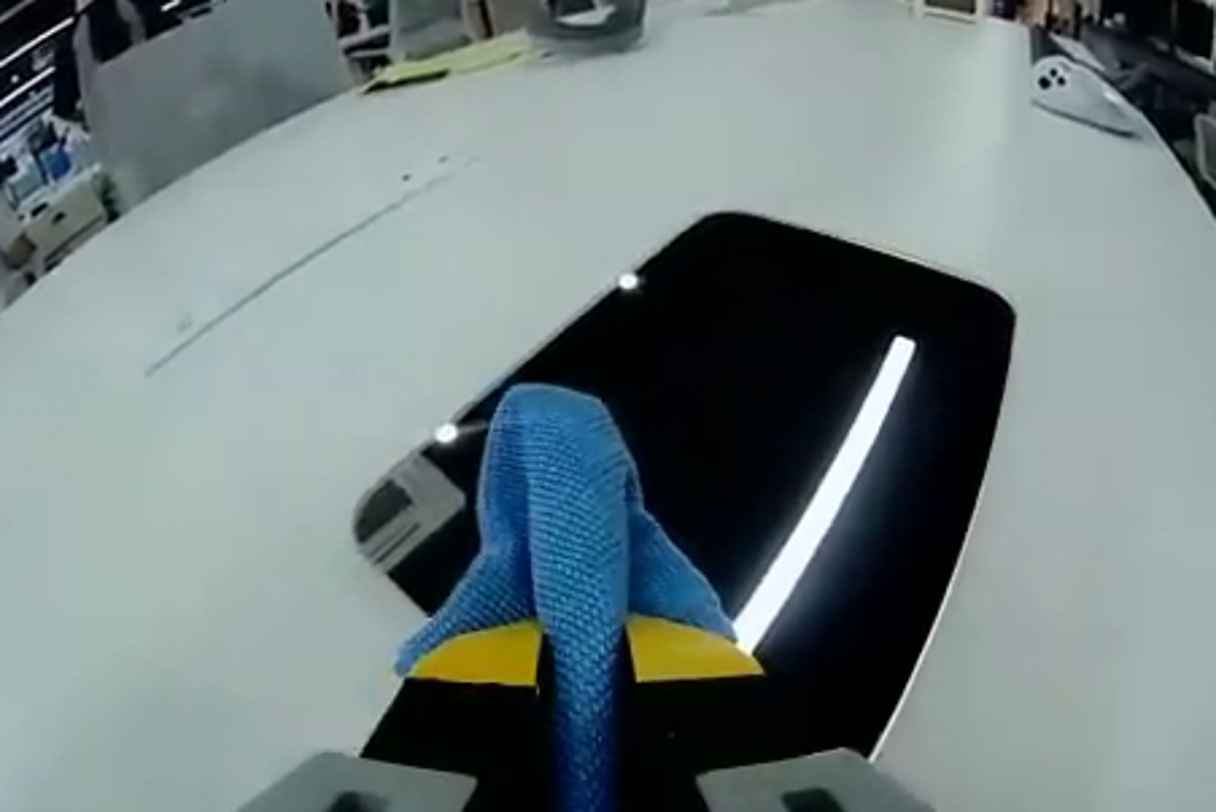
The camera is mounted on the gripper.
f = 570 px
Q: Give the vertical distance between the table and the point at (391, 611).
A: 0.0 centimeters
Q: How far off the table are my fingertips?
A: 2.0 centimeters
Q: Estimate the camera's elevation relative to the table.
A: 13.9 centimeters
